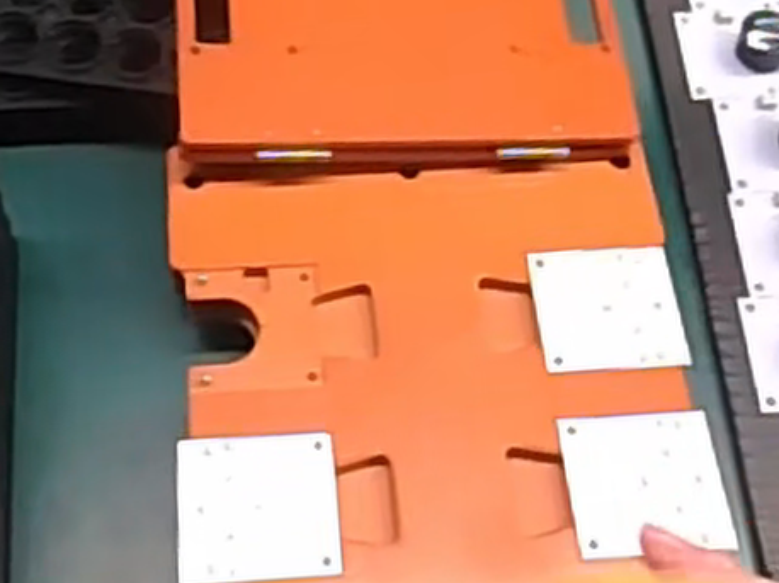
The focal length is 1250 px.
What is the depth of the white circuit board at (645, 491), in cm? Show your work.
Edge pixels: (565, 483), (724, 483)
True size ≈ 4.9 cm
Size in pixels = 724 − 565 = 159 px
Depth = focal length × true size / size in pixels = 1250 × 4.9 / 159 = 38.5 cm
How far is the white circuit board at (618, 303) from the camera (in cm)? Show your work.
Edge pixels: (534, 311), (680, 311)
True size ≈ 4.9 cm
Size in pixels = 680 − 534 = 146 px
Depth = focal length × true size / size in pixels = 1250 × 4.9 / 146 = 42.0 cm
